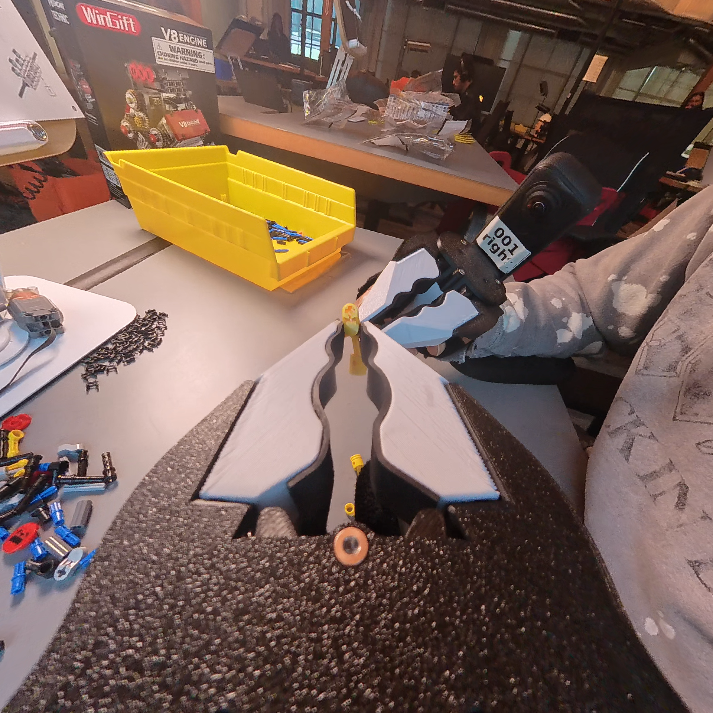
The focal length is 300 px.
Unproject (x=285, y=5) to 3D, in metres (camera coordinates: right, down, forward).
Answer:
(-0.945, -4.683, 3.994)

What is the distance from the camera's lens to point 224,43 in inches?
97.67

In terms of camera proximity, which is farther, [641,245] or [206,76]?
[206,76]

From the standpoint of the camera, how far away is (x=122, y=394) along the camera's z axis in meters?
0.263

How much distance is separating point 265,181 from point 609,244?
108.3 centimetres

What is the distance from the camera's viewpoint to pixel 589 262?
1.199 ft

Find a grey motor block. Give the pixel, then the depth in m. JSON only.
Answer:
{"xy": [36, 310], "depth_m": 0.276}

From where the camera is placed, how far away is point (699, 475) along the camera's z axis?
0.606ft

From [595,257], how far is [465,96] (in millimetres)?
4812

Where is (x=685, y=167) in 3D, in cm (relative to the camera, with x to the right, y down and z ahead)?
(372.8, -214.5, 339.2)

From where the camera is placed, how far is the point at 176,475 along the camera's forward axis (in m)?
0.068

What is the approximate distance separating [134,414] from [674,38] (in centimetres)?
764.8

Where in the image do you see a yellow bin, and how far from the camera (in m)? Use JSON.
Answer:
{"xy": [231, 216], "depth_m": 0.357}

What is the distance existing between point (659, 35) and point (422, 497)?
7.565m

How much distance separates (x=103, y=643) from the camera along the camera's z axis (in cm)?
4.3

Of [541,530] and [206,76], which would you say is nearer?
[541,530]

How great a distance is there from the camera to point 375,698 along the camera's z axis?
0.123ft

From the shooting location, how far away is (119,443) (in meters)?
0.232
